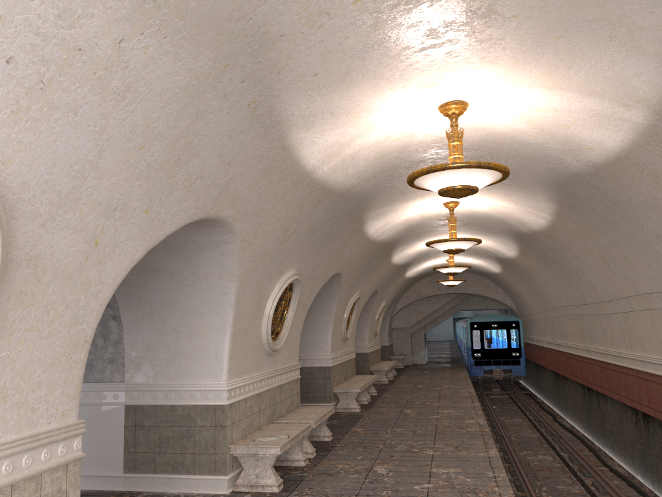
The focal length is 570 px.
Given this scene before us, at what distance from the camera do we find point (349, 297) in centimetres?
1341

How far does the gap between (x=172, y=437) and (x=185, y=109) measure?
431 centimetres

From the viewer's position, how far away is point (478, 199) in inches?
401

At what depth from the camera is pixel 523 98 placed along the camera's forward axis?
552 centimetres

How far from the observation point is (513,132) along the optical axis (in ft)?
21.3

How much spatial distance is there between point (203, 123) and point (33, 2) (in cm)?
168

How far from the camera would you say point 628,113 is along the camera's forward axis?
5.08m

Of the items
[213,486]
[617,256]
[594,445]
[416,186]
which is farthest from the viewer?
[594,445]

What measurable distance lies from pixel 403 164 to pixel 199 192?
11.8ft

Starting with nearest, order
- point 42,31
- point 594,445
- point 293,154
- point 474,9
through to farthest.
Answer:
point 42,31
point 474,9
point 293,154
point 594,445

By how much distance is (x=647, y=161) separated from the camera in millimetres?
5702

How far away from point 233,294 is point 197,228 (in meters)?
1.11

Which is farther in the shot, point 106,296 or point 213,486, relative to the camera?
point 213,486

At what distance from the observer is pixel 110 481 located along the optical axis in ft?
22.1

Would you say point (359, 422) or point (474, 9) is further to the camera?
point (359, 422)

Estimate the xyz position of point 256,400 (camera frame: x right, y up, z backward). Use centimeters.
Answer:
(-99, -201, -758)

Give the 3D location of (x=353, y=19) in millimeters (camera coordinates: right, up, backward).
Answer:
(153, 1568, -3922)

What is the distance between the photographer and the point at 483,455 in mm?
7911

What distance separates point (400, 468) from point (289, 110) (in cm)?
488

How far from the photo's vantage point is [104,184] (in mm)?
3628

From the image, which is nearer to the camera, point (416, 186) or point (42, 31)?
point (42, 31)

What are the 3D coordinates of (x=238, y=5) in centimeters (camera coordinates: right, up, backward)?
(-53, 140, -331)

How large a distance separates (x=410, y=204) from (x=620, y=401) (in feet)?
17.7
